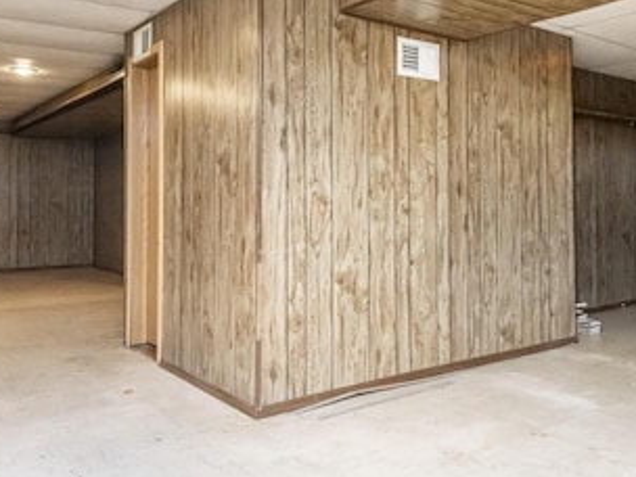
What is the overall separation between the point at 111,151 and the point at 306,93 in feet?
26.7

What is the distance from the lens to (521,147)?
4733 mm

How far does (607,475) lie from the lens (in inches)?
106

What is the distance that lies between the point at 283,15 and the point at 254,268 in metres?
1.37

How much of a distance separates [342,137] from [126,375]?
211cm

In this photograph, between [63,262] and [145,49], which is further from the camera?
[63,262]

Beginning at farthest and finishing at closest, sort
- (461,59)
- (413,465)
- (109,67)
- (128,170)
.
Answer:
(109,67) → (128,170) → (461,59) → (413,465)

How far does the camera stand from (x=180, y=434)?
129 inches

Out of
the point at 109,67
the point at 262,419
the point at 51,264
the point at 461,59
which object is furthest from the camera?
the point at 51,264

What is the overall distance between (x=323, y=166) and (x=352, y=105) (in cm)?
42

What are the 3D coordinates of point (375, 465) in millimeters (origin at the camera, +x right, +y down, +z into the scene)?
(248, 957, 2837)

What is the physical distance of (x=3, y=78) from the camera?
6.93 meters

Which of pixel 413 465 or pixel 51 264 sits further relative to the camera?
pixel 51 264

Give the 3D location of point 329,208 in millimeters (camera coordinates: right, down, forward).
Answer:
(68, -179, 3658)

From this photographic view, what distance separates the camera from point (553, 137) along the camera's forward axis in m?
4.99

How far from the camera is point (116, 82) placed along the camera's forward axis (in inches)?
241

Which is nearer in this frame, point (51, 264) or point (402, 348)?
point (402, 348)

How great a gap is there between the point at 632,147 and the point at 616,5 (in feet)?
10.1

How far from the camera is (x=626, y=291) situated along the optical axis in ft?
22.5

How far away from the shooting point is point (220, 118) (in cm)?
375

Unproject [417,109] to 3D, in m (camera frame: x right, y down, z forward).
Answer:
(0.63, -0.82, 4.04)

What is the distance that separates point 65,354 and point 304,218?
241 centimetres

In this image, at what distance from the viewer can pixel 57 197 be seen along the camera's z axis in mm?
11358
